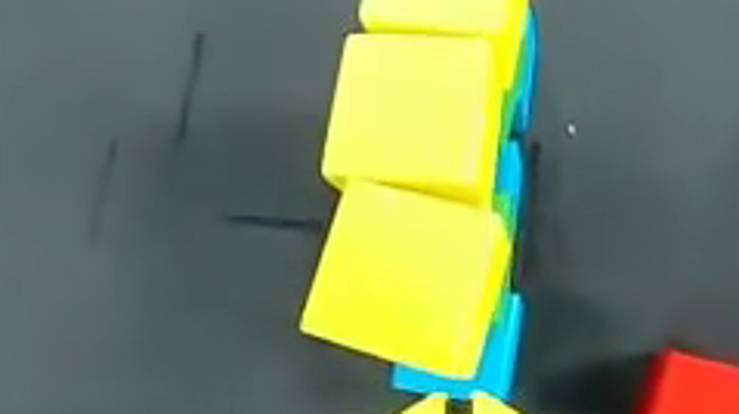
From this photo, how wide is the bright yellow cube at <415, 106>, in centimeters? 3.3
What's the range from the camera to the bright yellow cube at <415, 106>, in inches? 4.9
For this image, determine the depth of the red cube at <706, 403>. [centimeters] 15.3
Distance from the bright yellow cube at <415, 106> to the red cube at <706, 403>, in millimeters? 109
